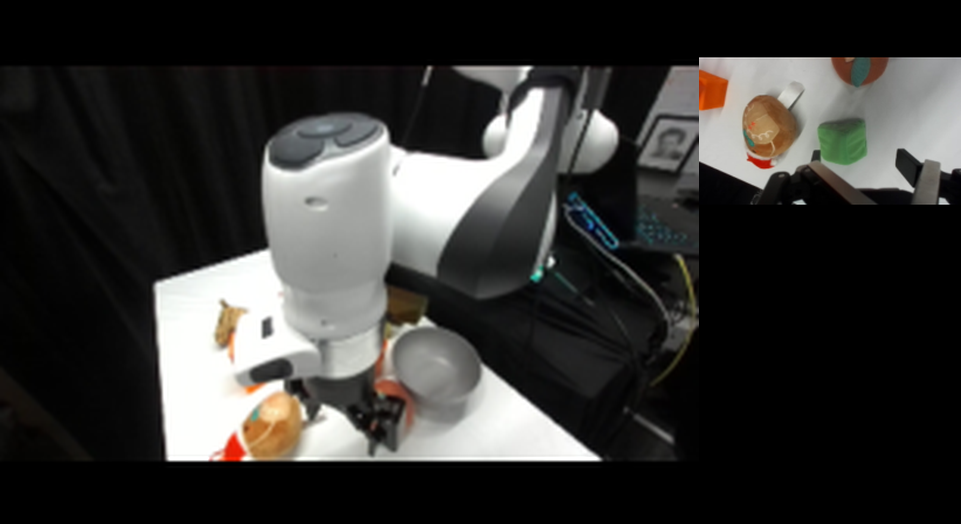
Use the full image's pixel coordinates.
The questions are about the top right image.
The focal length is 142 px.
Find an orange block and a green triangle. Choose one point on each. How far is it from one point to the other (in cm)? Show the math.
Orange block: at (712, 89), depth ≈ 24.5 cm
Green triangle: at (842, 140), depth ≈ 25.4 cm
Offset across the image ≈ 24.3 cm
Depth offset = 25.4 - 24.5 = 0.9 cm
Distance = √(offset across the image² + depth offset²) = √(24.3² + 0.9²) = 24.3 cm
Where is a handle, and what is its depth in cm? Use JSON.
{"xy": [792, 95], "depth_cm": 25.3}
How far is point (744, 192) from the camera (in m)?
0.701
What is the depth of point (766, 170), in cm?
32.5
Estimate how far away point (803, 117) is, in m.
0.289
